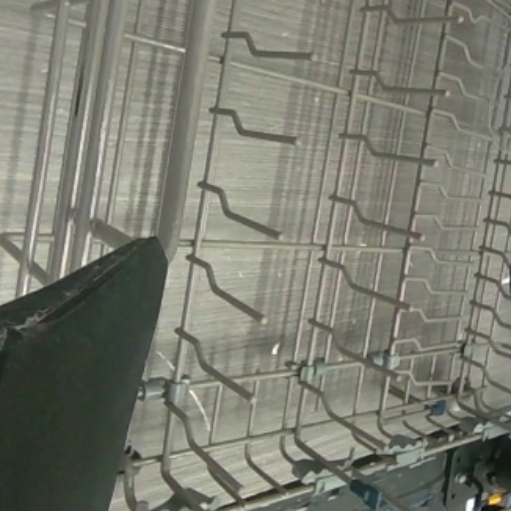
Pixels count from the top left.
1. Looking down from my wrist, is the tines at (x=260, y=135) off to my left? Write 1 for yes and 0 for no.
1
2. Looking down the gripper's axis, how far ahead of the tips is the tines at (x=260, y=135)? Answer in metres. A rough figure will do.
0.21 metres or so.
